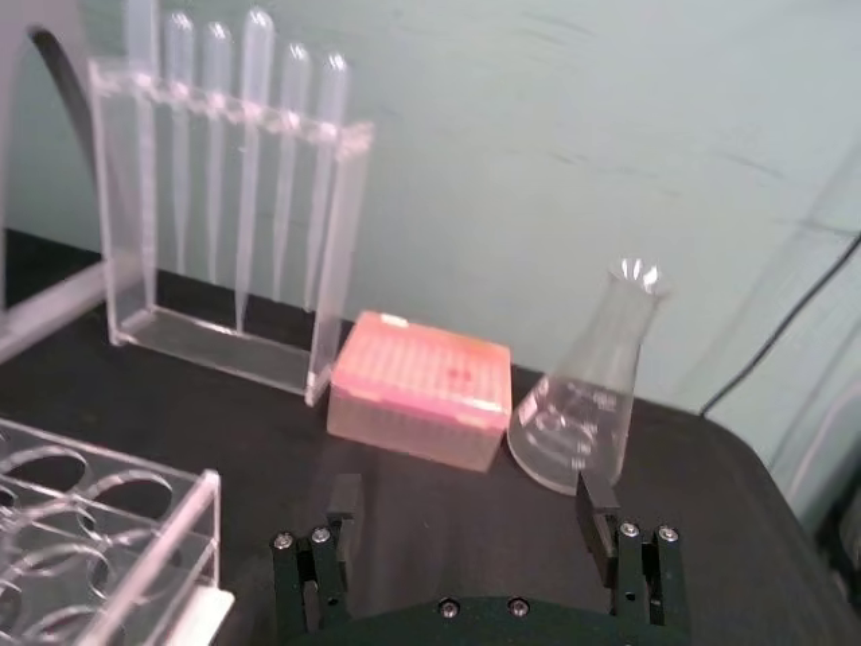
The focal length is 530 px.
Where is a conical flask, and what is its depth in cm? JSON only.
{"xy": [585, 405], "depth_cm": 33.2}
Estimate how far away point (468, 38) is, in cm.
62.6
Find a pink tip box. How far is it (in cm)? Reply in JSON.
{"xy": [420, 390], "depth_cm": 33.1}
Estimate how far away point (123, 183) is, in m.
0.33
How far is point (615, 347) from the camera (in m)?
0.32
